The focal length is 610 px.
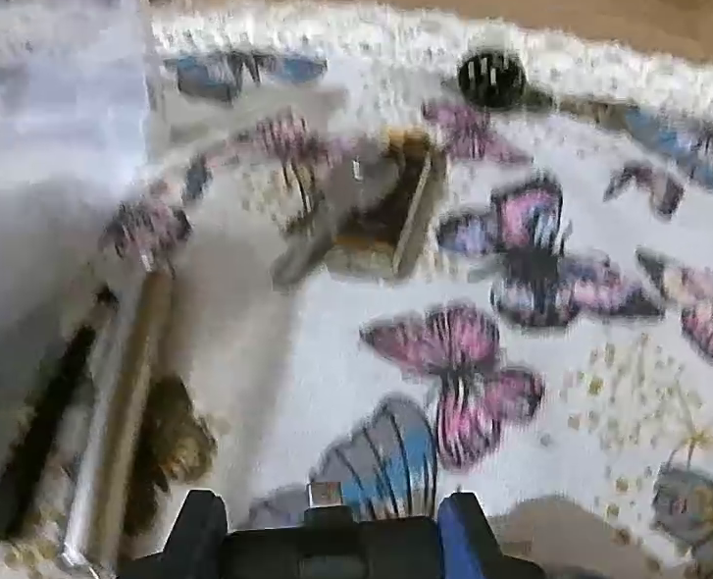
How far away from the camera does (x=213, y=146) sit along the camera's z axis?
247 millimetres

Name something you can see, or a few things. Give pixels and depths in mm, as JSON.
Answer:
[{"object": "USB stick", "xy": [330, 564], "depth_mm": 107}]

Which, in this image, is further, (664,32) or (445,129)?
(664,32)

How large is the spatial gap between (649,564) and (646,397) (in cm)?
5.3

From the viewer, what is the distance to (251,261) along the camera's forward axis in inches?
7.92

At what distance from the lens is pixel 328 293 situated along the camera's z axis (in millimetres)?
192

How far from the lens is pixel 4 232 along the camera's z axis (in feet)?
0.695

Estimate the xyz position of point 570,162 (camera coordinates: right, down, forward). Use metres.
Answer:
(0.092, -0.056, 0.245)

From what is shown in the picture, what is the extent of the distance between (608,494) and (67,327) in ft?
0.560

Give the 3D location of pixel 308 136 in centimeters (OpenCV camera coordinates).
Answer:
(-2.0, -6.5, 25.1)

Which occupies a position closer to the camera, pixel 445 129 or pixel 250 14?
pixel 445 129

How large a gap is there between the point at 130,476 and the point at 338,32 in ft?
0.807

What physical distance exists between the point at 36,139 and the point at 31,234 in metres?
0.074

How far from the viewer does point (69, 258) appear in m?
0.202

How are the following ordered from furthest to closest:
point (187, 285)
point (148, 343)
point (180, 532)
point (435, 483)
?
1. point (187, 285)
2. point (148, 343)
3. point (435, 483)
4. point (180, 532)

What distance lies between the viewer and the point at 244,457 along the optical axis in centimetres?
15.1

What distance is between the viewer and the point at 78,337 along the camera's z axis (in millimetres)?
177

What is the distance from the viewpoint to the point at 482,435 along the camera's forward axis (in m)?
0.157
